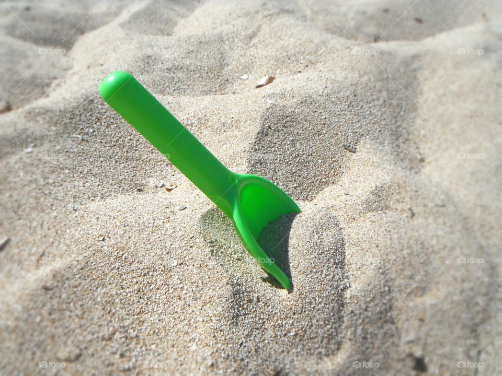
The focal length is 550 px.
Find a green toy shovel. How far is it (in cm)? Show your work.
Pixel: (203, 166)
Edges: (107, 77), (291, 285)
Size in the image = √((291 − 107)² + (285 − 77)²) = 278 px
Real size ≈ 15.0 cm
Depth = focal length × real size ÷ size in the image = 550 × 15.0 ÷ 278 = 29.7 cm
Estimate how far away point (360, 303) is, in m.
0.296
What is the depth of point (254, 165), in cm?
34.9
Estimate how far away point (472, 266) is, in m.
0.322
